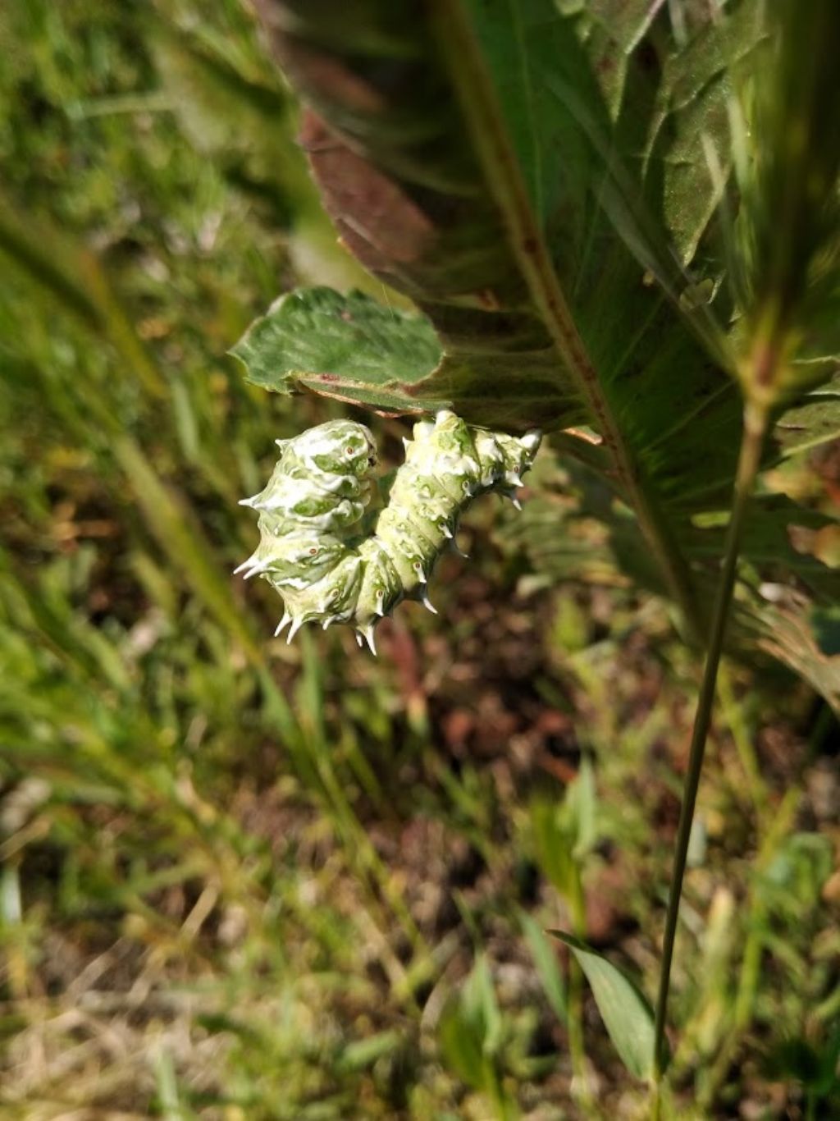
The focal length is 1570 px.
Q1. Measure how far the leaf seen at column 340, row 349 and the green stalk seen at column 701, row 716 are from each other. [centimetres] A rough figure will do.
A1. 9

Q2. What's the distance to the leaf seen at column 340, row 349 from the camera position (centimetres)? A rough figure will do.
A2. 26

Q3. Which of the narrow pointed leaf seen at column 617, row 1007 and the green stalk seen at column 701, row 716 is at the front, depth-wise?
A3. green stalk

